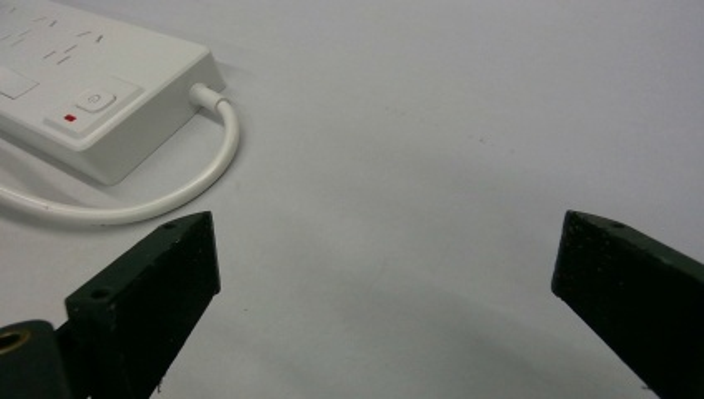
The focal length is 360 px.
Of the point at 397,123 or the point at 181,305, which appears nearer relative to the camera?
the point at 181,305

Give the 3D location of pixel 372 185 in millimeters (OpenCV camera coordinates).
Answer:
(9, -6, 159)

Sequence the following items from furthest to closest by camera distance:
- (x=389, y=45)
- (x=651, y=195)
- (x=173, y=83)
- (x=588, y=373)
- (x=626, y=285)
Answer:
(x=389, y=45), (x=173, y=83), (x=651, y=195), (x=588, y=373), (x=626, y=285)

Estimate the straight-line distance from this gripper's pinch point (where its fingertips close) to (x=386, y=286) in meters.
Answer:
0.03

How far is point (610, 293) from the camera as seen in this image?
0.235 ft

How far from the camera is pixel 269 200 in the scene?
0.16m

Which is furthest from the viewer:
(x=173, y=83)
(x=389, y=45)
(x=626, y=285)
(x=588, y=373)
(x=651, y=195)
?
(x=389, y=45)

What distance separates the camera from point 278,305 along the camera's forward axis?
0.424ft

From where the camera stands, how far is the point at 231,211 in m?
0.15

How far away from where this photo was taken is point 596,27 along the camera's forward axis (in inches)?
8.75

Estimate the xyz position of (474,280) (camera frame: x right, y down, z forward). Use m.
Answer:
(0.044, 0.029, 0.130)

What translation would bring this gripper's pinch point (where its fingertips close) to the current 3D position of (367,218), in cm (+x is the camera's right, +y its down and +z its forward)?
(-0.2, 0.1, 3.6)

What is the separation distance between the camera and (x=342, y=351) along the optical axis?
0.12m

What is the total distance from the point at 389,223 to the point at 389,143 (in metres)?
0.04

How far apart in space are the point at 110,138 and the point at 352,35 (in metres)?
0.15

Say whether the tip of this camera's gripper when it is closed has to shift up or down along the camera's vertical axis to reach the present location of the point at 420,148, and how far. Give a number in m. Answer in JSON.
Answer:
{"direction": "up", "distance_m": 0.030}

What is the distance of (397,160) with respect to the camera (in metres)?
0.17

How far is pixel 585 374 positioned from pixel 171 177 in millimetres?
179

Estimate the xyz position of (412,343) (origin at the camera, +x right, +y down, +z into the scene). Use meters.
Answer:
(0.020, 0.047, 0.118)

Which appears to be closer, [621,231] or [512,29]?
[621,231]

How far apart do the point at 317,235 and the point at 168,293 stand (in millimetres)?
80

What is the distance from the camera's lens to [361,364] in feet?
0.38

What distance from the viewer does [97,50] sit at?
0.650 ft

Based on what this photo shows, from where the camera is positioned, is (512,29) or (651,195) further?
(512,29)

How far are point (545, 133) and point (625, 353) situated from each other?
124mm

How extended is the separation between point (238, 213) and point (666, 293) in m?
0.14

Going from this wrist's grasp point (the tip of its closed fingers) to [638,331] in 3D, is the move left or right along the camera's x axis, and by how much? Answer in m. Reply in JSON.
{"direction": "right", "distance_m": 0.045}
